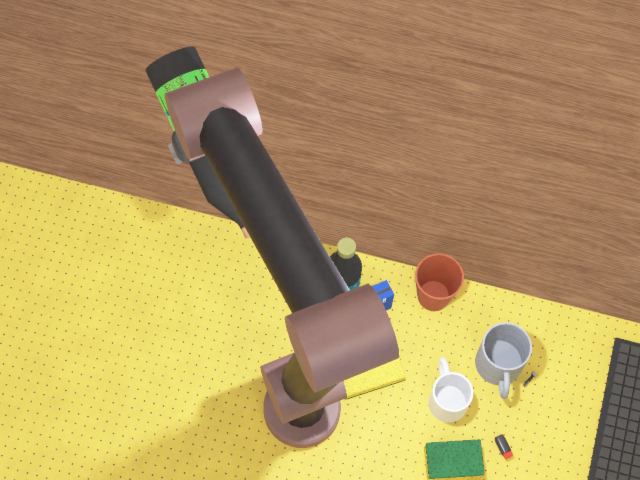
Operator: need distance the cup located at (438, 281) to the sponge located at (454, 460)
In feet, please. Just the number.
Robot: 1.1
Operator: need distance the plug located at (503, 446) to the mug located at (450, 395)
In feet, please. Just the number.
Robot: 0.4
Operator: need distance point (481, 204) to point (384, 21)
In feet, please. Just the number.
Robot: 1.8
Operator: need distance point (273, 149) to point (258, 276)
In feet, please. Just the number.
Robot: 3.3
